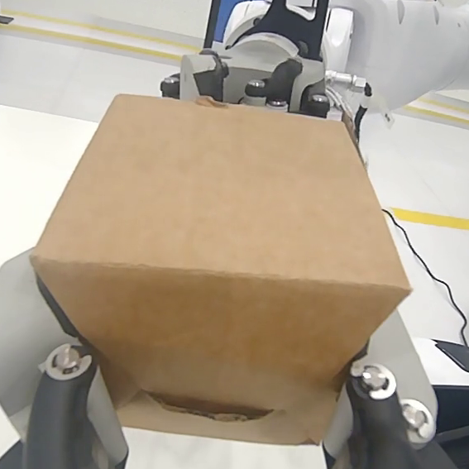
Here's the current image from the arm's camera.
What gripper opening do I need for the brown cardboard carton?
~0.076 m
What would the brown cardboard carton measure tip to tip?
~0.107 m
